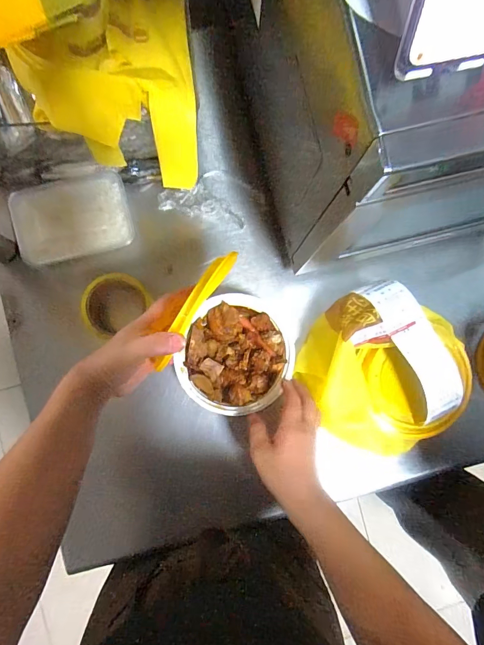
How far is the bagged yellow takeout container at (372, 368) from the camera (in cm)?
51.8
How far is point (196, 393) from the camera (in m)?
0.512
